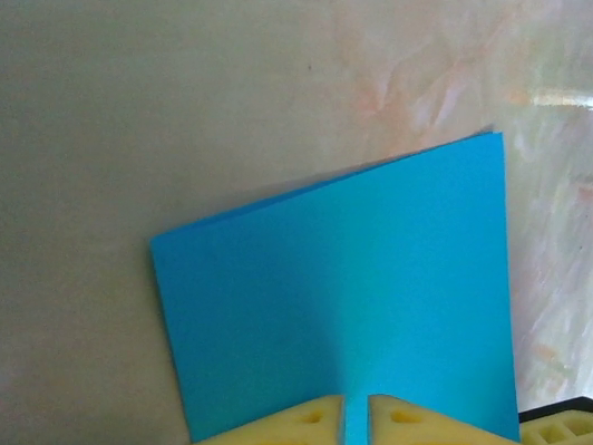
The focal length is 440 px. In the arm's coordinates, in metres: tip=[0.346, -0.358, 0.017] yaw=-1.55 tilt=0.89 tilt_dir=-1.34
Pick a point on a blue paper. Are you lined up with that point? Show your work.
Blue paper: at (356, 286)
Going straight down, the gripper lands at: (353, 387)
Error right in the image ≈ 0.001 m
Error up in the image ≈ 0.023 m
Image right, in the arm's axes = (cos(yaw), sin(yaw)) = (cos(-1.55), sin(-1.55)) = (0.021, -1.000)
Image up, in the arm's axes = (-sin(yaw), cos(yaw)) = (1.000, 0.021)
Move = error right * image right + error up * image up = 0.001 * (0.021, -1.000) + 0.023 * (1.000, 0.021) = (0.023, -0.001) m
Target = tip + move = (0.346, -0.358) + (0.023, -0.001) = (0.369, -0.359) m
Distance to move = sqrt(0.023^2 + (-0.001)^2) = 0.023 m
Lined up (within 0.02 m)? 0.023 >= 0.02, so no
